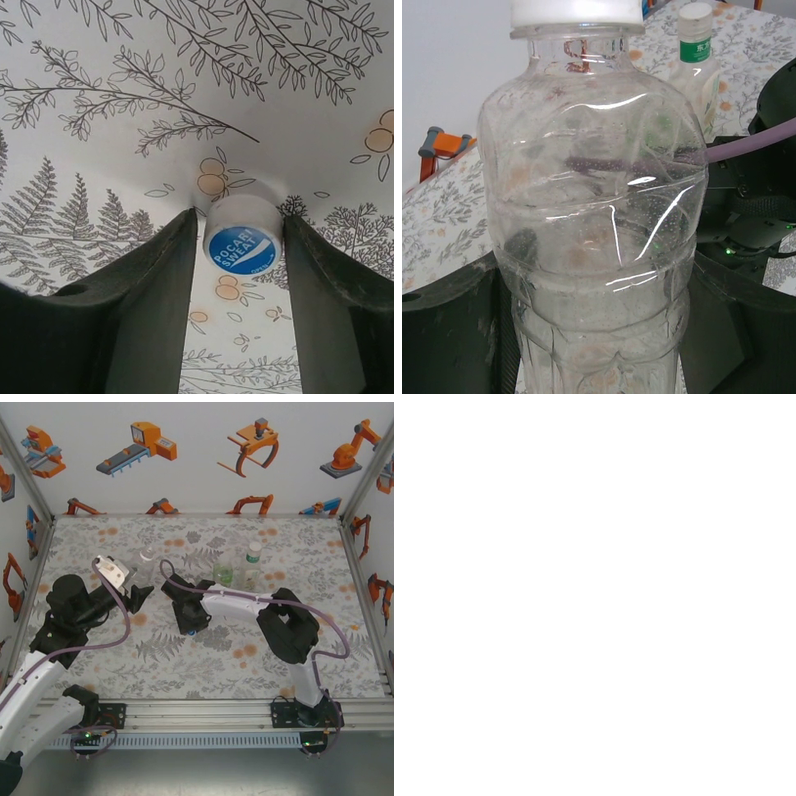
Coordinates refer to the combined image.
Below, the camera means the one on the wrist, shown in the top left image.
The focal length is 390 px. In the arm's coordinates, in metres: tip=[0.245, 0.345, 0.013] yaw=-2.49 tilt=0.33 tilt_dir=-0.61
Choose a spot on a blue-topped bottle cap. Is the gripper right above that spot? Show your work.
Blue-topped bottle cap: pixel (241, 241)
Going straight down, the gripper lands at: (238, 218)
Gap right in the picture ≈ 0.003 m
Gap up in the picture ≈ 0.001 m
Picture right, in the arm's axes = (cos(yaw), sin(yaw)) = (cos(-2.49), sin(-2.49)) = (-0.795, -0.606)
Picture up, in the arm's axes = (-sin(yaw), cos(yaw)) = (0.606, -0.795)
Move = gap right × picture right + gap up × picture up = 0.003 × (-0.795, -0.606) + 0.001 × (0.606, -0.795) = (-0.002, -0.003) m
New position = tip + move = (0.245, 0.345) + (-0.002, -0.003) = (0.243, 0.342) m
Distance to move = √((-0.002)² + (-0.003)²) = 0.004 m
Lined up (within 0.02 m)? 0.004 < 0.02, so yes
